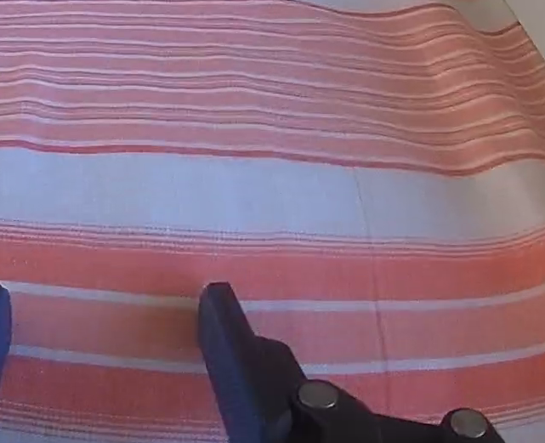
### What's the depth of the spot at pixel (67,229) in this frame? Report lengths in inches. No need to be exact. Answer in JSON.
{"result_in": 5}

### is the camera less than 2 inches away from the spot at pixel (509,288)
Answer in JSON.
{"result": false}

### Work out how far the spot at pixel (144,431) is from the camera's viewpoint. Report lengths in inches. No need to be exact. Answer in JSON.
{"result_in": 4}

### Let me know the depth of the spot at pixel (333,269). Report lengths in inches. No need to be exact. Answer in JSON.
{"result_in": 6}

### depth from camera for the spot at pixel (521,337)
Report lengths in inches. No need to be exact. Answer in JSON.
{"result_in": 5}

### Looking at this photo, what's the depth of the spot at pixel (96,285)? Report lengths in inches. No need to be exact. Answer in JSON.
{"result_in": 5}

